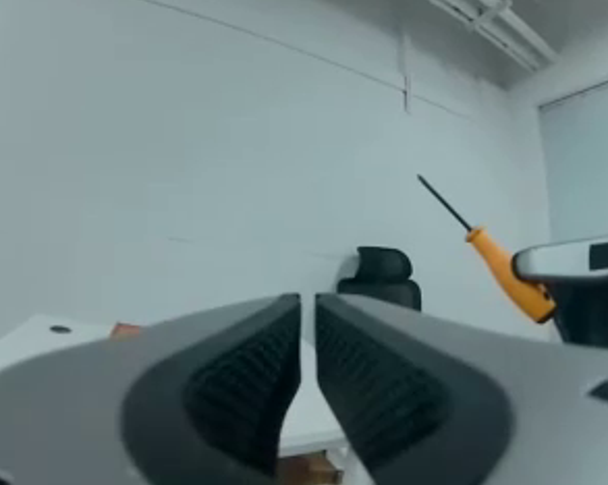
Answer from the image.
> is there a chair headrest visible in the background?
yes, there's a black one near the wall.
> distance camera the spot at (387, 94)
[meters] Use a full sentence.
The spot at (387, 94) has a depth from the camera of 1.81 meters.
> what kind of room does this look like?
office
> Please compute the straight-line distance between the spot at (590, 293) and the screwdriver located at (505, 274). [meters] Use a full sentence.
The actual distance between the spot at (590, 293) and the screwdriver located at (505, 274) is close to 0.07 meters.
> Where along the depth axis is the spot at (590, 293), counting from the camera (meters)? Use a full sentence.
Looking through the camera, the spot at (590, 293) is about 0.20 meters away.
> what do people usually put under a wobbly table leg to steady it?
a folded piece of paper
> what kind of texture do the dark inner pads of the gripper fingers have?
ridged
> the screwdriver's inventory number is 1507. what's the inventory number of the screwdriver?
the screwdriver's inventory number is 1507.
